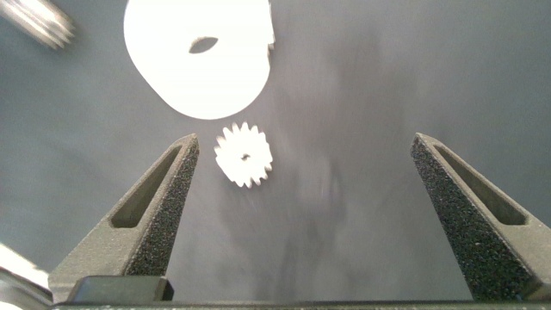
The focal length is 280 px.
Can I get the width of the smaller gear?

5.9 centimetres

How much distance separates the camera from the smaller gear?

30.5 centimetres

